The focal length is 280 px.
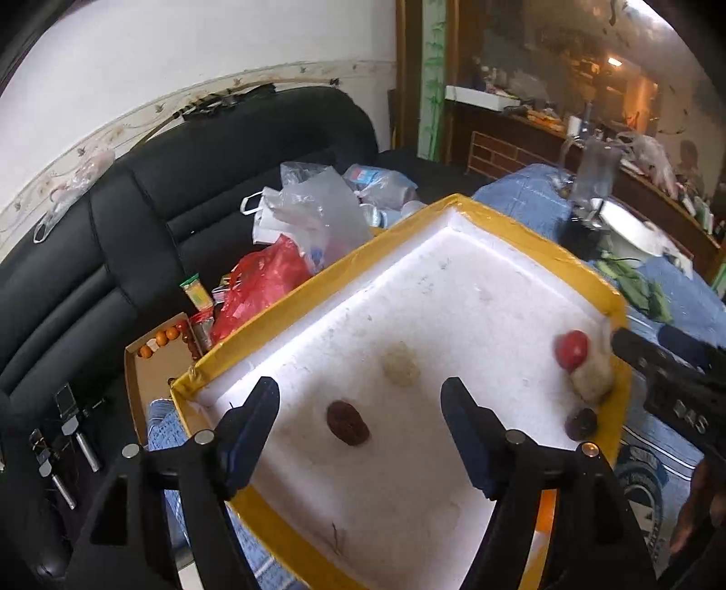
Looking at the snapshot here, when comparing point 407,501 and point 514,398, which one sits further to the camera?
point 514,398

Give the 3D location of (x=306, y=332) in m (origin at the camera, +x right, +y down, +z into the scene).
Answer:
(-0.039, 0.019, 0.199)

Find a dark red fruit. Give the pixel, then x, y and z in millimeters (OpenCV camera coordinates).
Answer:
(347, 422), at (-7, 66, 150)

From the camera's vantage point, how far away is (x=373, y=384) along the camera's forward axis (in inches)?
7.03

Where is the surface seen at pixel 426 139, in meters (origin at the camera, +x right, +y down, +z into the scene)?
(0.322, -0.817, 1.161)

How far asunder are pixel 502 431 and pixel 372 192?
30.29 inches

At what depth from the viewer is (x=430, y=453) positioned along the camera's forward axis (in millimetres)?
149

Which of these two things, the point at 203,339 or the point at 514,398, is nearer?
the point at 514,398

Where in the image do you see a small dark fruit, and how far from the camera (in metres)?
[581, 423], 0.141 metres

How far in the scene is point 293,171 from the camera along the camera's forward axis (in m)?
0.60

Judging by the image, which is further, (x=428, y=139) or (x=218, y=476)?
(x=428, y=139)

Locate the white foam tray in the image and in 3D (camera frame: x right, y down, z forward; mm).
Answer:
(453, 477), at (56, 102, 139)

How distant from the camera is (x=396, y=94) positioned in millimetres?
982

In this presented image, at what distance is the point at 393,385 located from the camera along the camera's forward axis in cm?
17.9

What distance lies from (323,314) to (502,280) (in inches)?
6.84

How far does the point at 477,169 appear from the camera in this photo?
3.098 ft

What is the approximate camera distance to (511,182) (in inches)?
16.04

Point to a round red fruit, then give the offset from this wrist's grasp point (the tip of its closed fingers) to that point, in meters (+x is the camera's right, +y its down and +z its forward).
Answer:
[571,348], offset (0.169, -0.001, 0.044)

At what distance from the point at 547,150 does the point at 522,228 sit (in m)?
0.75

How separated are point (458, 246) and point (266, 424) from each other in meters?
0.25

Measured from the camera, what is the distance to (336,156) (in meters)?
0.90
